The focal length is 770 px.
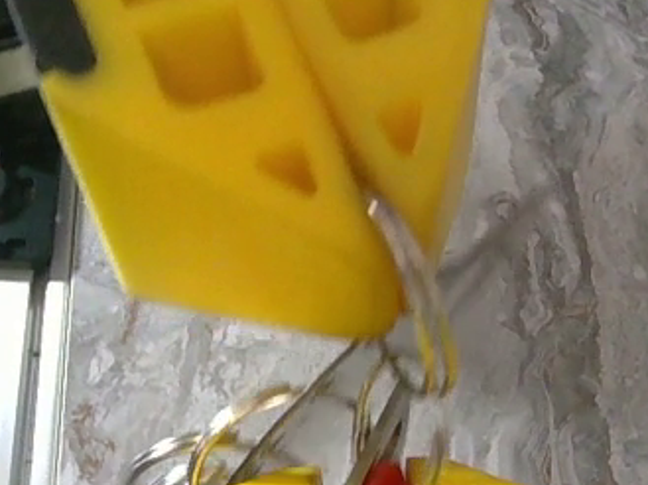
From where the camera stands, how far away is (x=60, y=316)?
416 millimetres

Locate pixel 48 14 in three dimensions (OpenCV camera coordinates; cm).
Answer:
(-2.7, -2.2, 7.5)

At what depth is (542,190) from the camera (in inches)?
20.92

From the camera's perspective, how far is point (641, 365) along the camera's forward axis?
47.9cm

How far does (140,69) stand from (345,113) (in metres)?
0.020

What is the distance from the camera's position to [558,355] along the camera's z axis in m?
0.470

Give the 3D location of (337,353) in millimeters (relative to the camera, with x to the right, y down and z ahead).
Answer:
(8, 62, 437)

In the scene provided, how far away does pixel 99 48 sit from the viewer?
0.074 m

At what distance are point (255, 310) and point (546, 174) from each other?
0.487 meters

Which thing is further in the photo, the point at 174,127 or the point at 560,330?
the point at 560,330

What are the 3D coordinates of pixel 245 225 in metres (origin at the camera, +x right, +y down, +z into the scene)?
(-0.007, -0.002, 0.073)

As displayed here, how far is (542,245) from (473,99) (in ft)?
1.459

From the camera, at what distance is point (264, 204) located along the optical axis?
0.233 ft

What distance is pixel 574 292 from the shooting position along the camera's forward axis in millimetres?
495

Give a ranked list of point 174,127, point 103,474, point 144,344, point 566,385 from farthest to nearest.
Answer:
point 566,385 → point 144,344 → point 103,474 → point 174,127

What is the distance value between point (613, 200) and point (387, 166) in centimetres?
51.0

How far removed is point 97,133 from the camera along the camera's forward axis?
0.072m

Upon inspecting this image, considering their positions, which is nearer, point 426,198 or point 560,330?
point 426,198

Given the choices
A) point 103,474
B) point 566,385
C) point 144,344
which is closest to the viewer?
point 103,474

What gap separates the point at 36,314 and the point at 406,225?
1.248ft

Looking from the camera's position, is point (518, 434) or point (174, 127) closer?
point (174, 127)

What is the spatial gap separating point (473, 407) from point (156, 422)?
0.577 ft

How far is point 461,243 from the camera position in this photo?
0.494m
